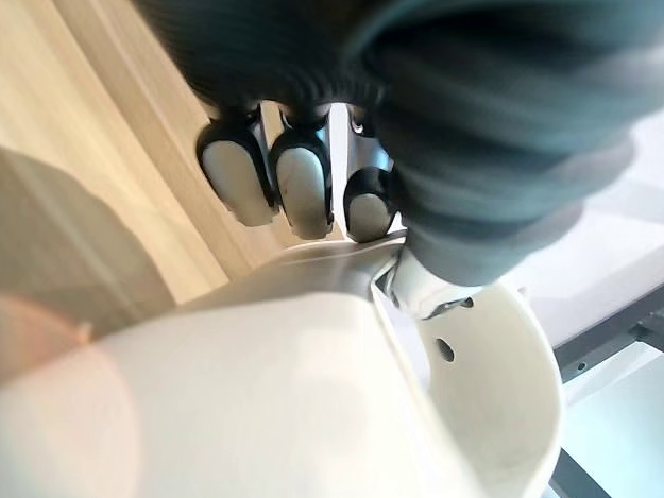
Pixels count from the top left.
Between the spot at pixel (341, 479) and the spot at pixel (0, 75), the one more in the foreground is the spot at pixel (341, 479).
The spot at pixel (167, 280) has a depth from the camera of 121 mm.
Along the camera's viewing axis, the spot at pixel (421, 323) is 125 mm out.
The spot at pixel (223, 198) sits 99 mm from the camera.
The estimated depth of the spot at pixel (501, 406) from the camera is 102 mm.
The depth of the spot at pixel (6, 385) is 76 mm.
